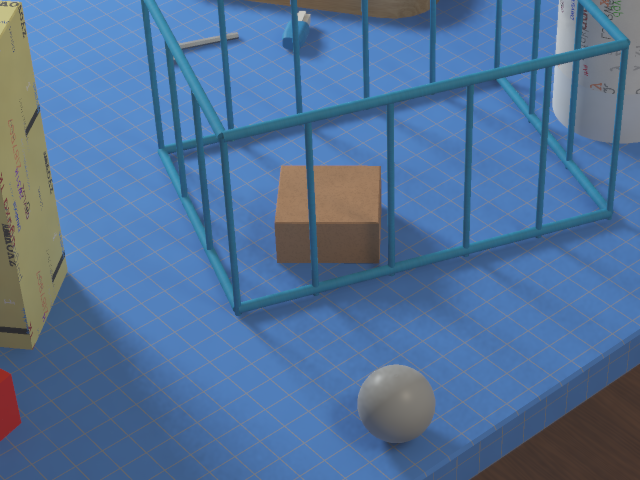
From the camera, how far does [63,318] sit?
3.279ft

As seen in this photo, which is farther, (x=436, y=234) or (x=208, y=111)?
(x=436, y=234)

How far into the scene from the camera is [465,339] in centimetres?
97.3

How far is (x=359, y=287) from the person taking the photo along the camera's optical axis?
1012 millimetres

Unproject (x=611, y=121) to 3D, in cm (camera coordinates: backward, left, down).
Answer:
(-110.9, -19.7, -8.0)

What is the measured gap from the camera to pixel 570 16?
3.556ft

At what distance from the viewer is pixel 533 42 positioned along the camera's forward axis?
1101 mm

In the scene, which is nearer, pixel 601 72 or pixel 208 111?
pixel 208 111

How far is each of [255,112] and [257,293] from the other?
0.641ft

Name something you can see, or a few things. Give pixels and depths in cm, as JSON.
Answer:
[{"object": "plug", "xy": [302, 28], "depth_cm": 122.4}]

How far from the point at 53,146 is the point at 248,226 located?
16.8 cm

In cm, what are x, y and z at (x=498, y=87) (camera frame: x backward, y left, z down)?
(-117.7, -12.8, -10.9)

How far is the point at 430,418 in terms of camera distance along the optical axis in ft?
2.934

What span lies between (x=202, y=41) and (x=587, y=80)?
0.301 metres

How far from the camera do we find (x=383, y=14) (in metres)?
1.253

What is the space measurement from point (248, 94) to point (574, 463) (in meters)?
1.084

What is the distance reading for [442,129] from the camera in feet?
3.737

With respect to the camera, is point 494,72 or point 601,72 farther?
point 601,72
